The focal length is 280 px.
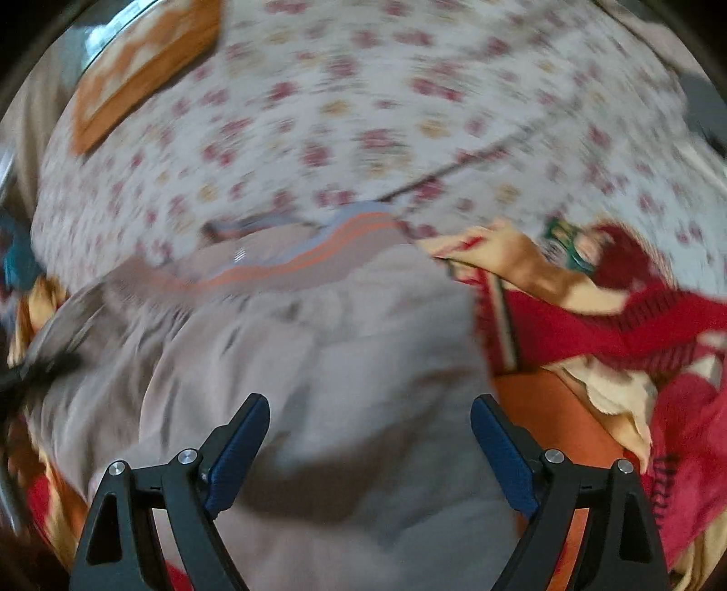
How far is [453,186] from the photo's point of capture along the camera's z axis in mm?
240

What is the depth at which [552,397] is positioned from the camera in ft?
0.47

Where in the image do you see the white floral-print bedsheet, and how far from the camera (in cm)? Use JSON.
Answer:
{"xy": [364, 114], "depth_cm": 22.6}

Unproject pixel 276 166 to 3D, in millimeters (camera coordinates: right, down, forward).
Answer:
(-94, -163, 253)

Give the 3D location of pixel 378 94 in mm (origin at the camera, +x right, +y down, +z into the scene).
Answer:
(13, -233, 218)

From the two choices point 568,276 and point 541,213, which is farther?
point 541,213

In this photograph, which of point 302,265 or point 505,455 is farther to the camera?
point 302,265

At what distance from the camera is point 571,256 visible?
19.8cm

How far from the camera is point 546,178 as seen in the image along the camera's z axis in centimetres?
21.7

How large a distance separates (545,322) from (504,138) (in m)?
0.18

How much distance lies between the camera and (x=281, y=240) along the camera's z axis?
0.24 m

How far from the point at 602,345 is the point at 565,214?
161 mm

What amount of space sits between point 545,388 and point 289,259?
0.22 meters

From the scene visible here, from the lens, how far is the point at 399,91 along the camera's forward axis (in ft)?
0.70

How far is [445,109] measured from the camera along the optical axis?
0.692 feet

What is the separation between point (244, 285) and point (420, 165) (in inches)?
7.73

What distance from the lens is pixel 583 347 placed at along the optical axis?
152 mm

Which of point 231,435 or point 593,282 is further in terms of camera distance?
point 593,282
